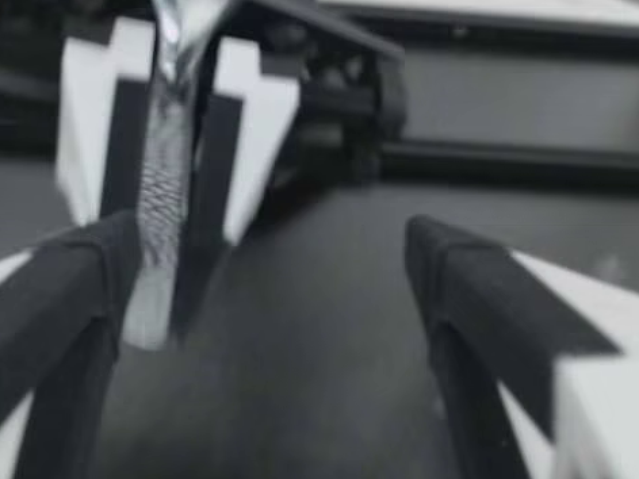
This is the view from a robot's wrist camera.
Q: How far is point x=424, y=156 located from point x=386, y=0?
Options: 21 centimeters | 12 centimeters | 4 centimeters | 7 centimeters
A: 21 centimeters
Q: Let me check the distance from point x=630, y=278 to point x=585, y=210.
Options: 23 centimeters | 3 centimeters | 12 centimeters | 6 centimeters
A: 6 centimeters
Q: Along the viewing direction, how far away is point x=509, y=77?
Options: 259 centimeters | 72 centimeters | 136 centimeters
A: 72 centimeters
